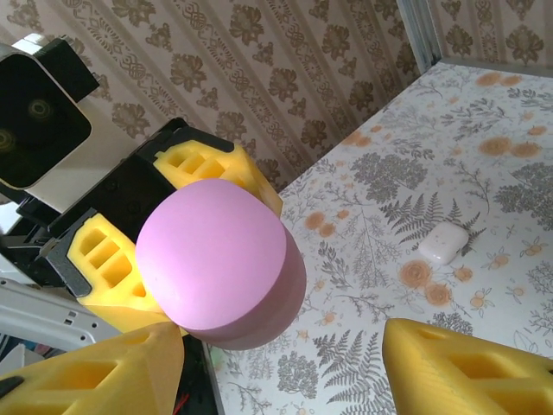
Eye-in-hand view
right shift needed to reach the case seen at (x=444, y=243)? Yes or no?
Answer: Yes.
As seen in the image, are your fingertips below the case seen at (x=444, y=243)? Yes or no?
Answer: Yes.
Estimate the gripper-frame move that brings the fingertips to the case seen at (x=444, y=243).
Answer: Right: 8.3 in; down: 5.9 in; forward: 11.6 in.
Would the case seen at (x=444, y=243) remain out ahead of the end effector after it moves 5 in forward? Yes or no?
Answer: Yes.
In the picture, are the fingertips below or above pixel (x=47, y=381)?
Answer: Above.
